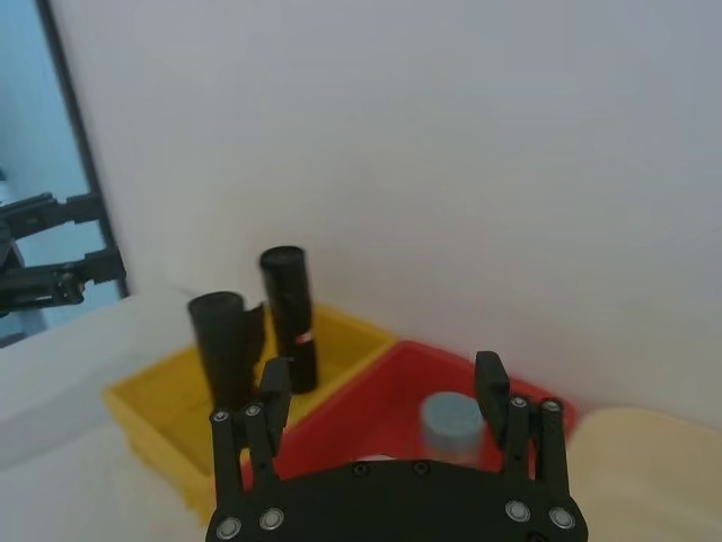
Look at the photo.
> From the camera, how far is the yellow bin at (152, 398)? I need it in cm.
44.1
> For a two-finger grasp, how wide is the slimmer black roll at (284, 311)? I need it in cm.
4.0
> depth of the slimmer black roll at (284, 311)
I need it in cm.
44.4
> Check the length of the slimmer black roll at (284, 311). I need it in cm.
16.4
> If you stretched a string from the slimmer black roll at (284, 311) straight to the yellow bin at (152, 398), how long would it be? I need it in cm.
15.9
